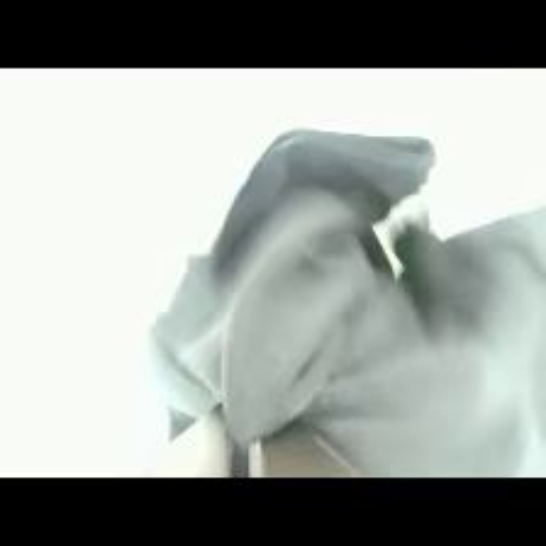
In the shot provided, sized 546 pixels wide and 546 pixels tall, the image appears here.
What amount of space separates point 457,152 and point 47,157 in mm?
277

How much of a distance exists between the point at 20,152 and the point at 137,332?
0.153 metres

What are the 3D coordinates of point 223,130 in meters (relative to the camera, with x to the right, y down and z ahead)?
(-0.010, -0.119, 0.382)

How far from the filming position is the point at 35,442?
15.61 inches

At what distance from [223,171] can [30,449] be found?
9.37 inches

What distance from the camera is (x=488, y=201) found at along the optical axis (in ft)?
1.172

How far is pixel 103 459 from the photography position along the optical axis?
39.0 cm

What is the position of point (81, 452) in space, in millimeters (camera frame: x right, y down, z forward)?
(-109, 104, 392)

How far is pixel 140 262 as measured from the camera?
0.385m

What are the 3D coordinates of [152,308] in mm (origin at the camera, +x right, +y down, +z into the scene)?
(-58, 3, 383)

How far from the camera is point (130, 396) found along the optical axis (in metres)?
0.385

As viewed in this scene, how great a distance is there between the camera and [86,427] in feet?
1.282

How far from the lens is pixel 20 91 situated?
1.332 feet

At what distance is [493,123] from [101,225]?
10.54 inches

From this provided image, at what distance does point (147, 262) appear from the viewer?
384 mm

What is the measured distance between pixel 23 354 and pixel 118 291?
0.273 ft

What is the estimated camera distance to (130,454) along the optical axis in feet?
1.264

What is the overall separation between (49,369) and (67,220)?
0.105 meters
